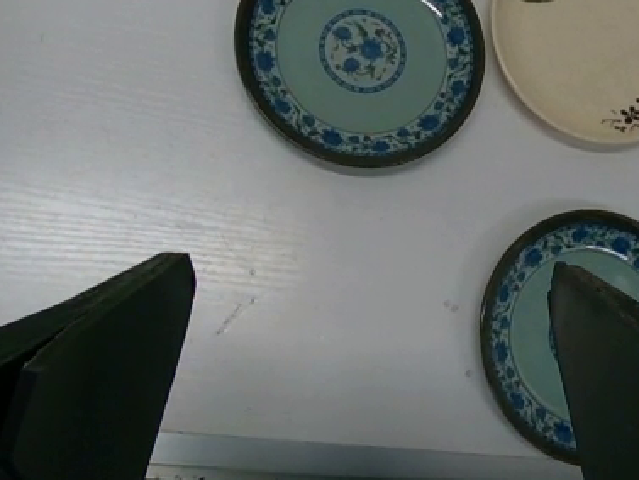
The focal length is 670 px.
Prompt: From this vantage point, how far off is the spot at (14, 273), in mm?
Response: Approximately 370 mm.

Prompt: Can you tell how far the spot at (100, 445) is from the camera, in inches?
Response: Approximately 4.4 in.

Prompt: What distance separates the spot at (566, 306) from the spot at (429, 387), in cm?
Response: Approximately 26.4 cm.

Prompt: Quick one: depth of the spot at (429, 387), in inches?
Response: Approximately 15.1 in.

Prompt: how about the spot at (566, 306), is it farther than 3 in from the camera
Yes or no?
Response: Yes.

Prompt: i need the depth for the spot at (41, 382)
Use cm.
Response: Approximately 9.3 cm.

